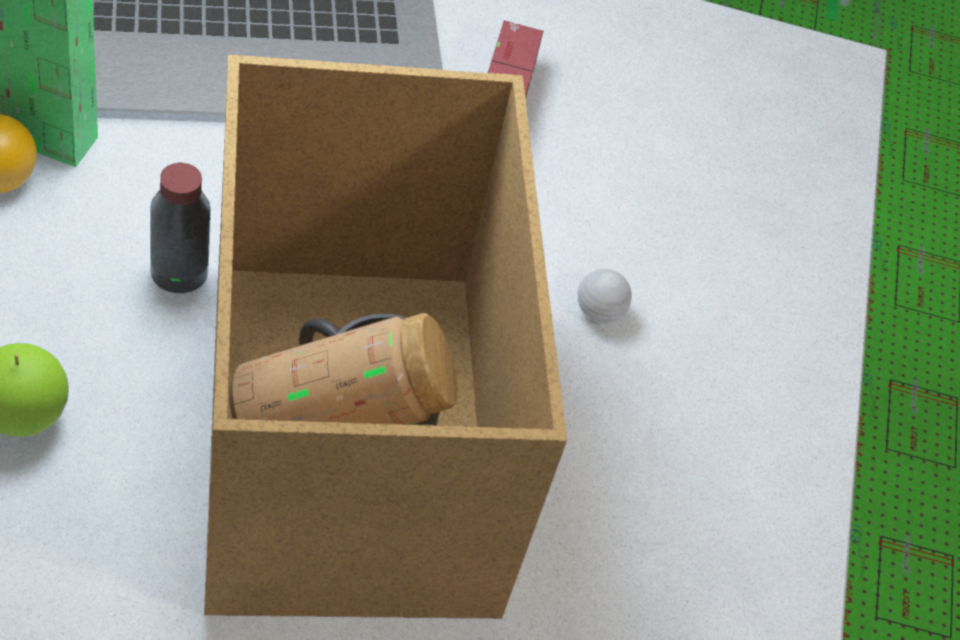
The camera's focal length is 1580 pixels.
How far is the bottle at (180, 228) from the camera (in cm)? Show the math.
Actual span: about 4.2 cm
Edge pixels: (150, 228), (209, 228)
Span in pixels = 209 - 150 = 59 px
Distance from the camera = focal length * actual span / span in pixels = 1580 * 4.2 / 59 = 112.5 cm
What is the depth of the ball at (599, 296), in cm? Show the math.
Actual span: about 4.2 cm
Edge pixels: (577, 296), (631, 296)
Span in pixels = 631 - 577 = 54 px
Distance from the camera = focal length * actual span / span in pixels = 1580 * 4.2 / 54 = 122.9 cm
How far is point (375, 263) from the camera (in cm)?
122.2
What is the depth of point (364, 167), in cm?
113.6
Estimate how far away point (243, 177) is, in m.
1.14
